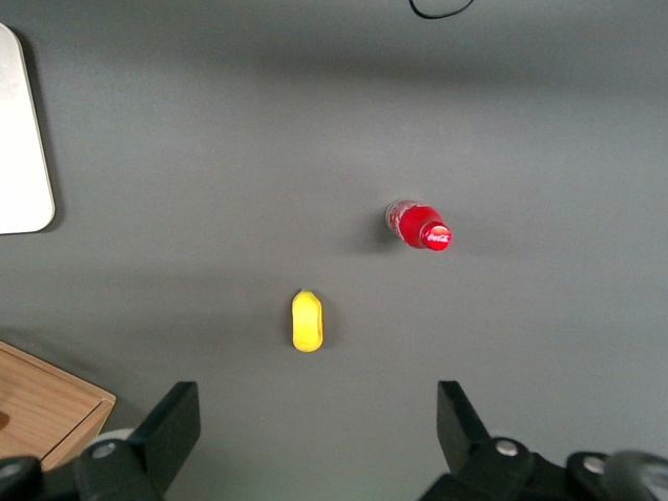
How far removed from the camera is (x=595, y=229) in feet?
2.012

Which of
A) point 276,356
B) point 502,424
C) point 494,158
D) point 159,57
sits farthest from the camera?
point 502,424

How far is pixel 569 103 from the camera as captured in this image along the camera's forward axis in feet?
1.886

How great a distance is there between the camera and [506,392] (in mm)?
669

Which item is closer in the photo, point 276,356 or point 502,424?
point 276,356

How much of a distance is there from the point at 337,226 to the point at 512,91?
30.2cm

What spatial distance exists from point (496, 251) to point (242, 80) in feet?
1.413

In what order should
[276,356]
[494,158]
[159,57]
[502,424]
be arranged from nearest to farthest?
[159,57]
[494,158]
[276,356]
[502,424]

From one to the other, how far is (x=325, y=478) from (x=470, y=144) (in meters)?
0.570

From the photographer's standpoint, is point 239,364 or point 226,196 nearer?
point 226,196

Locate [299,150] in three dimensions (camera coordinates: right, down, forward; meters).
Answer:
(-0.047, -0.138, 0.574)

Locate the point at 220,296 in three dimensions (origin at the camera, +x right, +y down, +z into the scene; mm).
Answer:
(-167, 68, 613)

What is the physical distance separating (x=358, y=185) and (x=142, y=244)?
0.315 meters

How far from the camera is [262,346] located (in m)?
0.632

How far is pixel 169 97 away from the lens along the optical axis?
553 mm

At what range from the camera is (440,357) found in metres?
0.648

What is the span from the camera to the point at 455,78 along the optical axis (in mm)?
562

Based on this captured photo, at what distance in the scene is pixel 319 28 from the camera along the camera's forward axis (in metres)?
0.542

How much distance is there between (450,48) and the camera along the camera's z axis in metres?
0.554

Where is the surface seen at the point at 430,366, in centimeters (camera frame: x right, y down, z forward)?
(15.0, 18.1, 65.1)

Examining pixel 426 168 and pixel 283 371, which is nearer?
pixel 426 168

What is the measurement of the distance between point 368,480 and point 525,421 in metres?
0.276

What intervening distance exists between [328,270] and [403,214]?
6.19 inches
